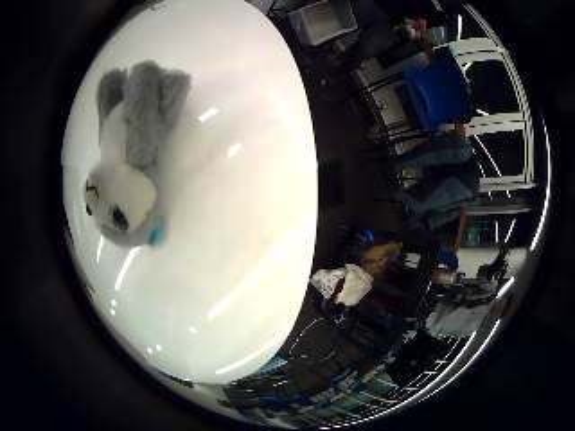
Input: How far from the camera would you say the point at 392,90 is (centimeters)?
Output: 159.4 centimeters
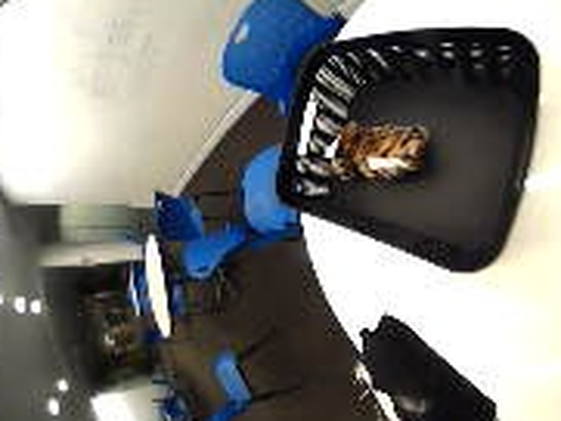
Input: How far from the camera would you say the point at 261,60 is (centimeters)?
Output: 85.3 centimeters
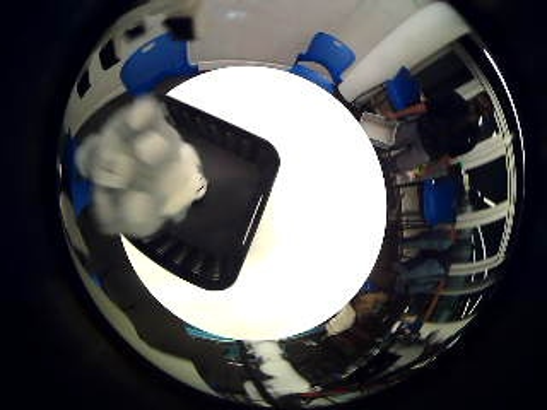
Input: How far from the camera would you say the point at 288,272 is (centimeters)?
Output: 31.3 centimeters
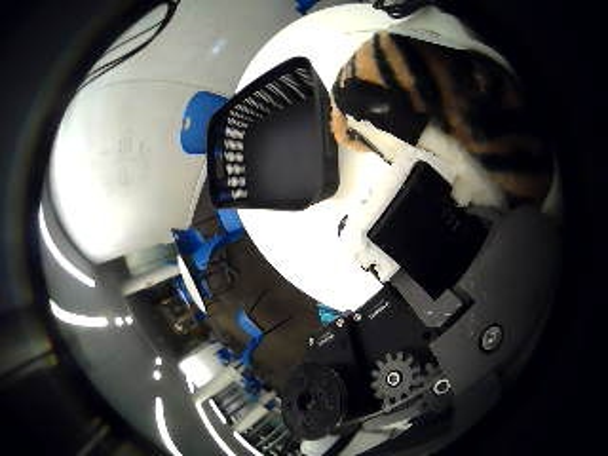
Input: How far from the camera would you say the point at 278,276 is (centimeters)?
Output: 167.6 centimeters
